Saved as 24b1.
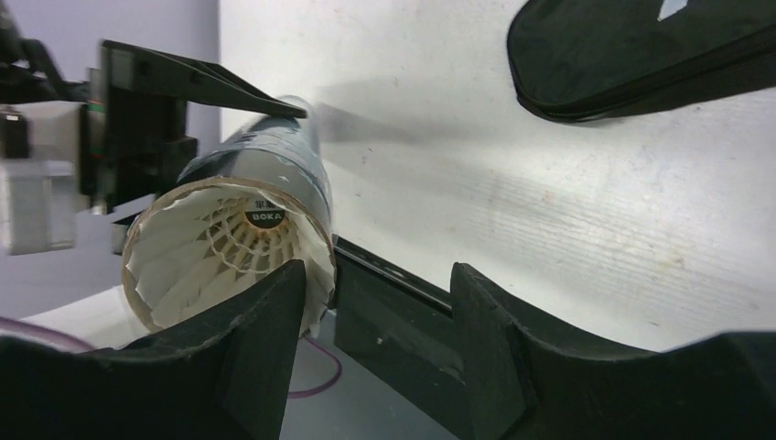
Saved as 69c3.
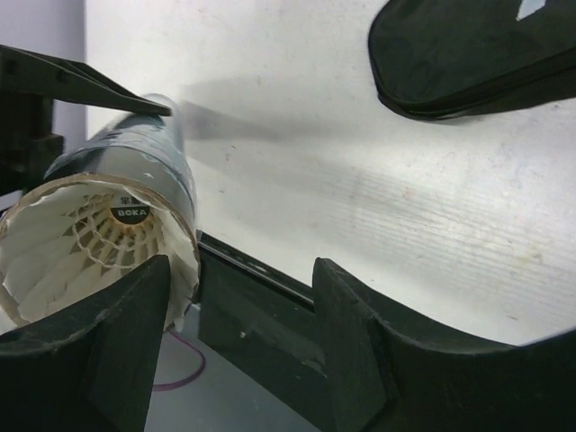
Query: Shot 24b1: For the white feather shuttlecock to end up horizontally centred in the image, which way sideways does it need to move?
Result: right
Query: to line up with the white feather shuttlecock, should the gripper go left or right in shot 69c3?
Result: left
